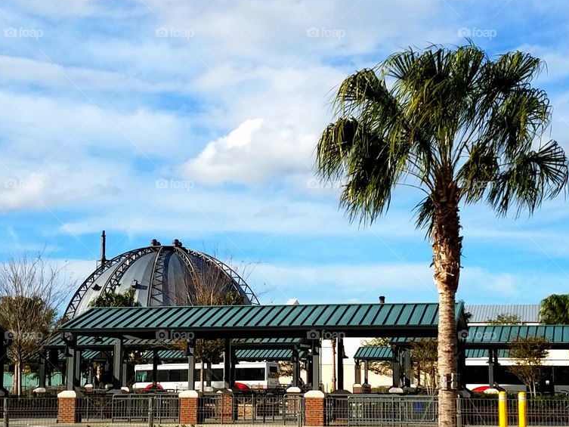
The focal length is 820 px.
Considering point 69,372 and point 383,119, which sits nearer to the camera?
point 383,119

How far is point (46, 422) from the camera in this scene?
20.1m

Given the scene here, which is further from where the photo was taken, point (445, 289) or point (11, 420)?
point (11, 420)

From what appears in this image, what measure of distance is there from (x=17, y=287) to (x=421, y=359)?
2688cm

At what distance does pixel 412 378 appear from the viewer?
63242 mm

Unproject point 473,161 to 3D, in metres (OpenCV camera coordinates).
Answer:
(3.59, -0.99, 15.58)

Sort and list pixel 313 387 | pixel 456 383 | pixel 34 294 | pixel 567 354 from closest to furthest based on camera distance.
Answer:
pixel 456 383
pixel 313 387
pixel 34 294
pixel 567 354

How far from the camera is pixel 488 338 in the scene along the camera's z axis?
139 ft

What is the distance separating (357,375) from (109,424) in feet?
164

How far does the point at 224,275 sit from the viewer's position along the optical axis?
234 feet

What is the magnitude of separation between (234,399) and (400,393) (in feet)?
54.7

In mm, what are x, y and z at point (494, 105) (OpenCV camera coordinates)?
(4032, -2075, 15751)

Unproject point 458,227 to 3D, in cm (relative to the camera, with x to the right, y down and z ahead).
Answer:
(332, 26, 1563)

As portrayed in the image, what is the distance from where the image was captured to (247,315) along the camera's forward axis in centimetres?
3280

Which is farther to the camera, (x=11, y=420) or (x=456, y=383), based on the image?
(x=11, y=420)

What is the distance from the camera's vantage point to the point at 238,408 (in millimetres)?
18426

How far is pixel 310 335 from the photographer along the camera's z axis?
103 ft

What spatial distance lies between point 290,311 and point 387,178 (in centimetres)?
1726

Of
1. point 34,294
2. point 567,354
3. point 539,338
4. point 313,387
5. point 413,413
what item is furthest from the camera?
point 567,354

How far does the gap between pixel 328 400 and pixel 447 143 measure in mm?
6916

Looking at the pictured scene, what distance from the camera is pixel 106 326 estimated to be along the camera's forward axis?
110 ft

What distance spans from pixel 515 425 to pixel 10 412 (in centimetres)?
1130

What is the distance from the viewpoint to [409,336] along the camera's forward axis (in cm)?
3273
